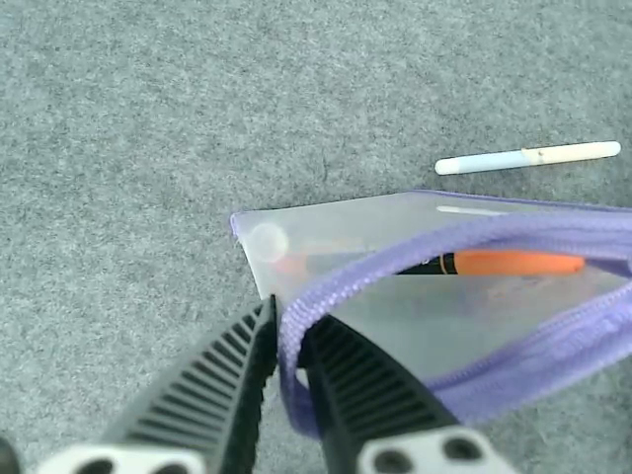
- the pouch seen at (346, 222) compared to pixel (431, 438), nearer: Pixel (431, 438)
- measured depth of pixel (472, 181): 32.3 cm
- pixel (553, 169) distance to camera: 33.1 cm
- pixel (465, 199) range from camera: 31.9 cm
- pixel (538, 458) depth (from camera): 29.6 cm
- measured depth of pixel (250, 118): 31.4 cm
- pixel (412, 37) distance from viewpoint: 33.6 cm
